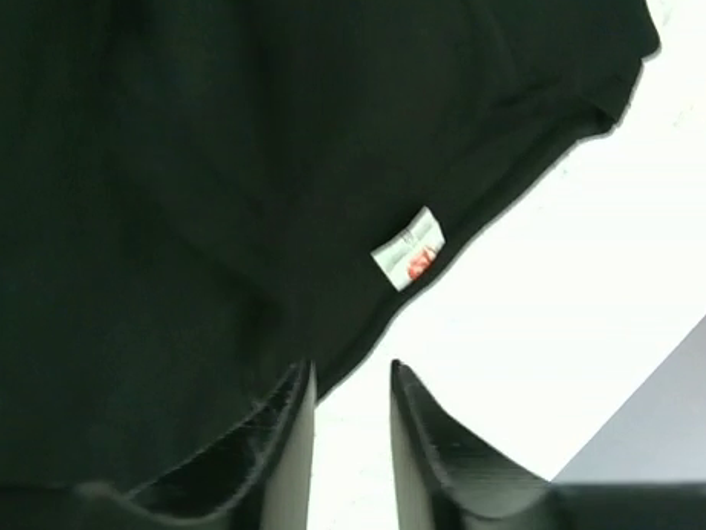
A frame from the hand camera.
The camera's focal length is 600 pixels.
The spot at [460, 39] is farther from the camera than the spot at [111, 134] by 0.035 metres.
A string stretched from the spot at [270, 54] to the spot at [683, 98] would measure 0.218 metres.
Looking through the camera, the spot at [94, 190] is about 0.180 metres away.
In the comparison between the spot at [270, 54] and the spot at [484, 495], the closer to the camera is the spot at [484, 495].
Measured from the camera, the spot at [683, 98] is 0.294 metres away.
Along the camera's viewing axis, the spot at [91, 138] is 0.173 metres out.
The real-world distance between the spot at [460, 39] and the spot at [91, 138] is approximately 0.126 metres.
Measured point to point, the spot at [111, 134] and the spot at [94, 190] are 0.018 metres apart.
